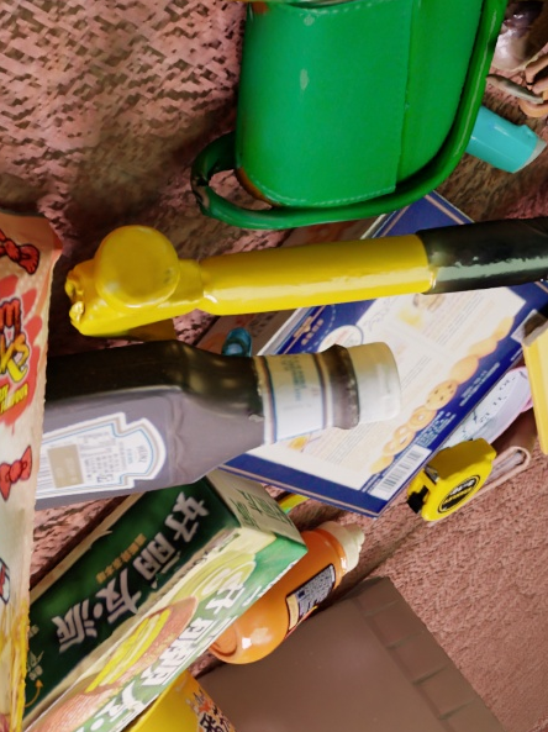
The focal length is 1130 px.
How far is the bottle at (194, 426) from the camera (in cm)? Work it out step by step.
Opposite edges: (42, 435), (398, 375)
Real size ≈ 15.5 cm
Size in the image = √((398 − 42)² + (435 − 375)²) = 361 px
Distance from the camera = focal length × real size / size in the image = 1130 × 15.5 / 361 = 48.5 cm
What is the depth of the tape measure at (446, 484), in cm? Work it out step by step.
Opposite edges: (413, 512), (485, 440)
Real size ≈ 6.6 cm
Size in the image = √((485 − 413)² + (512 − 440)²) = 102 px
Distance from the camera = focal length × real size / size in the image = 1130 × 6.6 / 102 = 73.1 cm
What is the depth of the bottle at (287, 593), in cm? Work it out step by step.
Opposite edges: (347, 524), (235, 664)
Real size ≈ 12.8 cm
Size in the image = √((347 − 235)² + (664 − 524)²) = 179 px
Distance from the camera = focal length × real size / size in the image = 1130 × 12.8 / 179 = 80.8 cm
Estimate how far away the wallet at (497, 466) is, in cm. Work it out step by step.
Opposite edges: (424, 499), (538, 429)
Real size ≈ 10.1 cm
Size in the image = √((538 − 424)² + (499 − 429)²) = 134 px
Distance from the camera = focal length × real size / size in the image = 1130 × 10.1 / 134 = 85.2 cm
